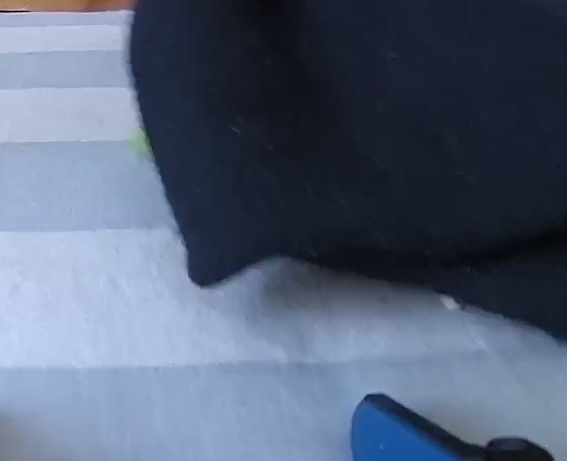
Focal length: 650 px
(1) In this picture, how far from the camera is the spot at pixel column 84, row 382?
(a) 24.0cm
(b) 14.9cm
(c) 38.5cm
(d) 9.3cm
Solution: b
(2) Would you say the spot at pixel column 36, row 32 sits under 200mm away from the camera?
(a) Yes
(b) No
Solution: b
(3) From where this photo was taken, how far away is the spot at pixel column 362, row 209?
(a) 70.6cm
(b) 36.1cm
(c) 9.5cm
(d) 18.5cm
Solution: d
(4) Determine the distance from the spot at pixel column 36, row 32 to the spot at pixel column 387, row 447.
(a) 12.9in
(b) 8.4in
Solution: a
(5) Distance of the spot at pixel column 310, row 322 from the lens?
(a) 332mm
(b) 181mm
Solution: b
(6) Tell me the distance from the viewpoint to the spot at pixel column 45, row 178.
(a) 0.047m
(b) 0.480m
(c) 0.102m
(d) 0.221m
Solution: d
